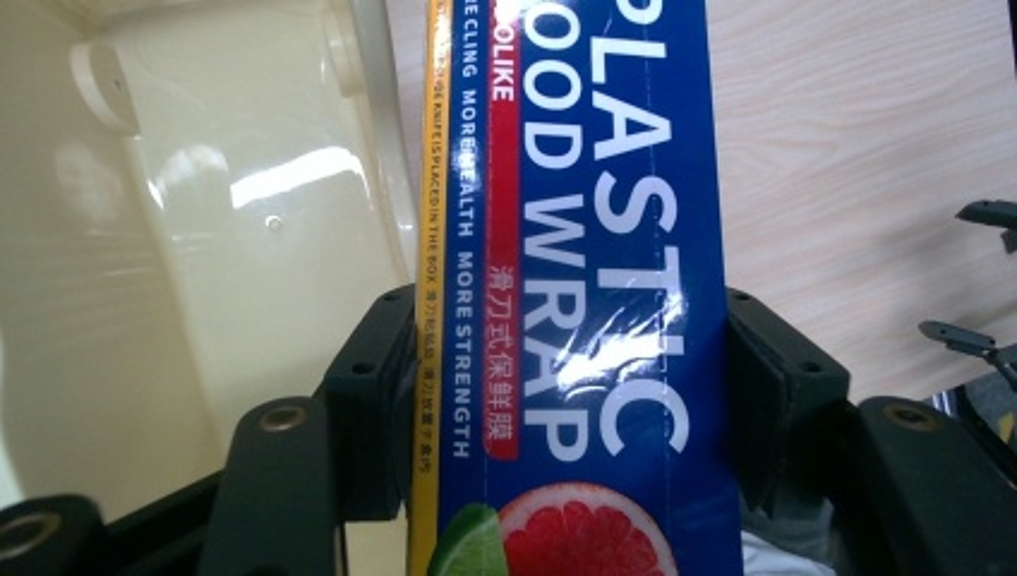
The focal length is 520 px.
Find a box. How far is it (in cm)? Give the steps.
Location: (600, 241)
Edges: (416, 288), (723, 288)
Size in pixels = 723 - 416 = 307 px
True size ≈ 5.4 cm
Distance from the camera = focal length * true size / size in pixels = 520 * 5.4 / 307 = 9.1 cm
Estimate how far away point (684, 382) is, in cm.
8.8
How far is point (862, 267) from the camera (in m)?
0.44
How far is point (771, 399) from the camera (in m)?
0.08
